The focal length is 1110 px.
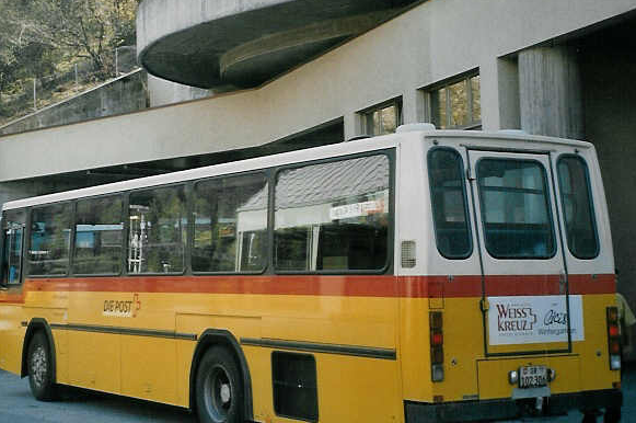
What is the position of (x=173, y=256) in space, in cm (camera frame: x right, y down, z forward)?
(-157, 49, 1197)

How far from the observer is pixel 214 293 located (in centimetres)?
1123

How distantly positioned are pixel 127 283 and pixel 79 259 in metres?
1.43

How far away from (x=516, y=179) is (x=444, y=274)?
50.0 inches

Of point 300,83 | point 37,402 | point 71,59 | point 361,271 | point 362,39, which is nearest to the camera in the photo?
point 361,271

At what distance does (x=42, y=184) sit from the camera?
38106 mm

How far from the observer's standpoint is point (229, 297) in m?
11.0

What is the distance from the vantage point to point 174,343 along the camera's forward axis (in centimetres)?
1191

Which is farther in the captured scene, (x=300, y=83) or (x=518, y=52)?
(x=300, y=83)

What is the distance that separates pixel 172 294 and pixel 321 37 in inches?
561

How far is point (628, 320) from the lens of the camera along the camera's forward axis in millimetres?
12860

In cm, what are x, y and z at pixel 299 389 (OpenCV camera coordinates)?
(-17, 159, 994)

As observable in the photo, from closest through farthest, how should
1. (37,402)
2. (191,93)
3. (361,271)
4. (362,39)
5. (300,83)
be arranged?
(361,271), (37,402), (362,39), (300,83), (191,93)

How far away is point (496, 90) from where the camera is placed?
53.1 feet

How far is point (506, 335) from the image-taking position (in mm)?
8987

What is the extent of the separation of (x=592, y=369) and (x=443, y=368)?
156cm

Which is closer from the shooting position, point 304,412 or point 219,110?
point 304,412

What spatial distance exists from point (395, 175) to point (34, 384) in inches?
313

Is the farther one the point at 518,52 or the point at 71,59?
the point at 71,59

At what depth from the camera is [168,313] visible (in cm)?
1202

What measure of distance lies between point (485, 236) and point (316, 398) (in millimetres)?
2063

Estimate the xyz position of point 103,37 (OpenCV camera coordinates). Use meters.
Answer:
(-10.77, -8.71, 55.01)

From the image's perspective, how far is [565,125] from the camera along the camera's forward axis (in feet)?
50.8
